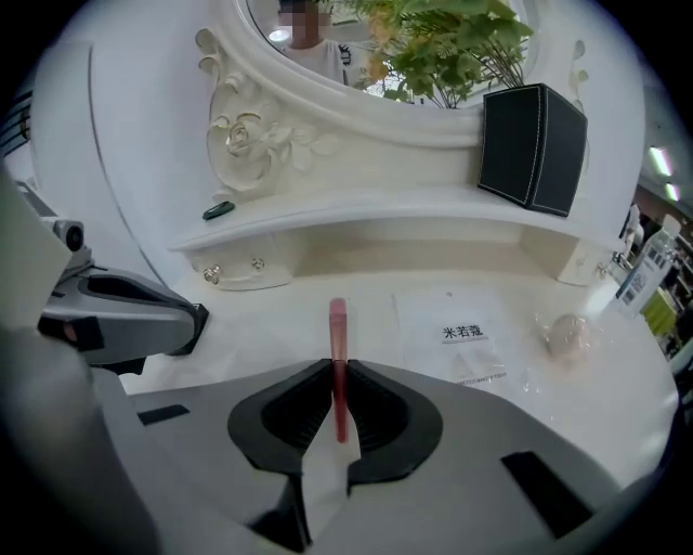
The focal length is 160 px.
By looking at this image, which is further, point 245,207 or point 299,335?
point 245,207

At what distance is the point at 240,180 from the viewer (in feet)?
0.698

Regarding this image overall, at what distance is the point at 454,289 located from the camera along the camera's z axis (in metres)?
0.157

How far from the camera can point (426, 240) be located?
0.781 ft

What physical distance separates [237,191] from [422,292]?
308mm

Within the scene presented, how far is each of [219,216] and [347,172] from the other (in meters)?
0.196

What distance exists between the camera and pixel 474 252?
0.203 meters

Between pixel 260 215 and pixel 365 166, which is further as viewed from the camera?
pixel 365 166

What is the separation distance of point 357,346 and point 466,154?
0.261 metres

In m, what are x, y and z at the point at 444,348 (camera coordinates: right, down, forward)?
(0.081, 0.054, 0.113)

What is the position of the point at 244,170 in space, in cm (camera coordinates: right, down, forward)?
(-15.4, -17.0, 20.3)

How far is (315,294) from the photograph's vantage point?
0.182 metres

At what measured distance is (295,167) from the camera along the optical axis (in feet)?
0.656

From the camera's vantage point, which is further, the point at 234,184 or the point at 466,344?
the point at 234,184

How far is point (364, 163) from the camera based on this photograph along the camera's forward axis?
0.187 m

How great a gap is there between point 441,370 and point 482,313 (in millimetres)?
75

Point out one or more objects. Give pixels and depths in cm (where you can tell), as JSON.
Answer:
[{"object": "slim pink cosmetic stick", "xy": [339, 324]}, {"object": "printed label", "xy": [460, 336], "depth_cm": 11.7}]

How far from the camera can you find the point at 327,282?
19.4 centimetres
